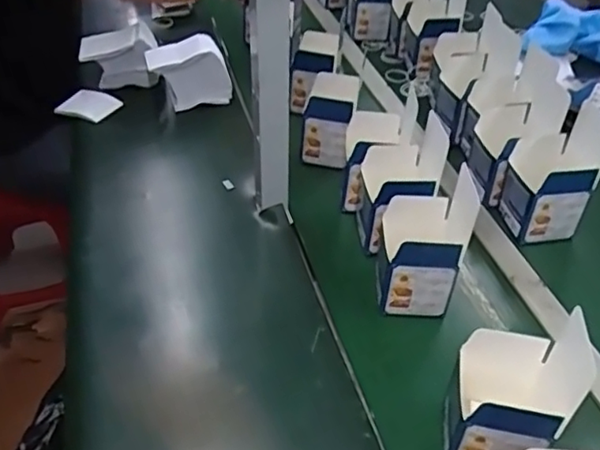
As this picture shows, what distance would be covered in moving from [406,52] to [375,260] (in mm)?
513

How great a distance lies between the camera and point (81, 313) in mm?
730

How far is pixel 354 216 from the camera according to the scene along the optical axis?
872 mm

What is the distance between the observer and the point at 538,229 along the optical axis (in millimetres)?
815

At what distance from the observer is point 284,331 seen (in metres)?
0.723

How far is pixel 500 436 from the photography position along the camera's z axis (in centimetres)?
55.2

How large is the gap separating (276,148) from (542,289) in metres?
0.380

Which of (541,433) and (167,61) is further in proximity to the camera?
(167,61)

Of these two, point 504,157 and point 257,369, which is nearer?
point 257,369

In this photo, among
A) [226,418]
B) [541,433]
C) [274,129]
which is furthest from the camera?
[274,129]

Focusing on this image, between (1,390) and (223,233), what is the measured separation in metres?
0.800

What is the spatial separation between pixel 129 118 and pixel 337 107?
39.3 centimetres

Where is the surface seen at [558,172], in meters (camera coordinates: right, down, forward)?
(0.315, -0.064, 0.752)

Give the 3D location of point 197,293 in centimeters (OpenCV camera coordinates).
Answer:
(-13.1, 8.7, 76.8)

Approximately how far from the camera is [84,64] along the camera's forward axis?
1.073 m

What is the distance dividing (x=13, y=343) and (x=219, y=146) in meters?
0.860

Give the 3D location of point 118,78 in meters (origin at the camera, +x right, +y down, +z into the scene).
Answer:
(-0.335, -0.269, 1.100)

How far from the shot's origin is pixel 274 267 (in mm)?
794

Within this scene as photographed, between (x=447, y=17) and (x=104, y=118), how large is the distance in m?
0.626

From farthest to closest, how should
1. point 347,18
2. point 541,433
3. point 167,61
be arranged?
point 347,18 > point 167,61 > point 541,433

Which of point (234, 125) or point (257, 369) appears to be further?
point (234, 125)

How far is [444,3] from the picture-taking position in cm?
111.2

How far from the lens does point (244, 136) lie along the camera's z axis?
3.271 feet
